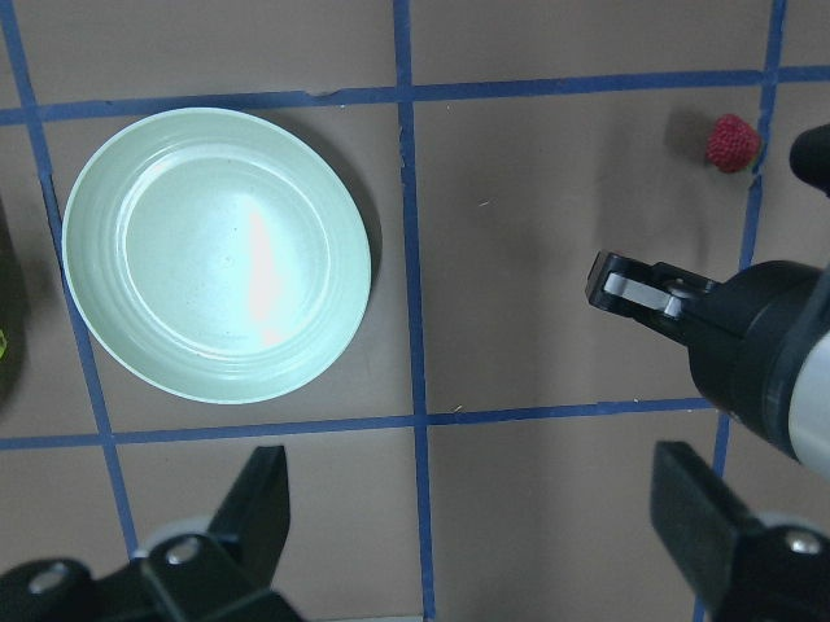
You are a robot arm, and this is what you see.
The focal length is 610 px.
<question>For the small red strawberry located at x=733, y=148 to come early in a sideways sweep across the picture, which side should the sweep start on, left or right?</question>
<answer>right</answer>
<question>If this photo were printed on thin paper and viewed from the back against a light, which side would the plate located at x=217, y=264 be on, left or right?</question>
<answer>right</answer>
